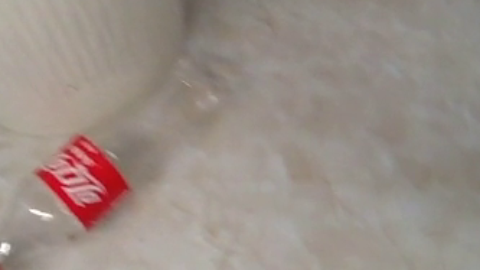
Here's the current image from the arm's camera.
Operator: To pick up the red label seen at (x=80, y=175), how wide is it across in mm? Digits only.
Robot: 57
